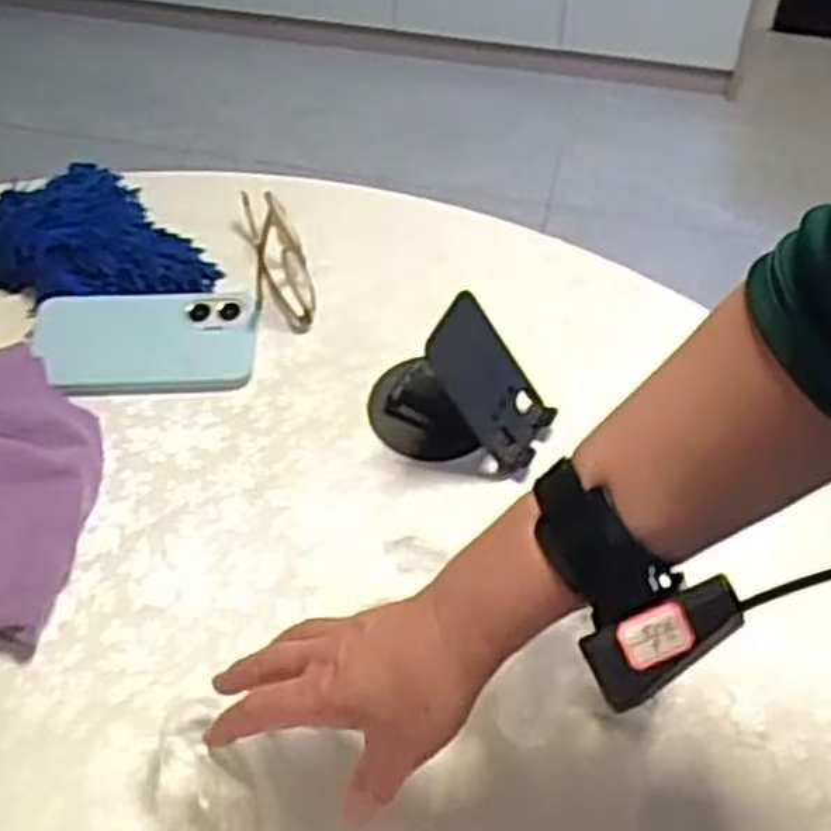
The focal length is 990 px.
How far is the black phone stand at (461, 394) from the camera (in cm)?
67.4
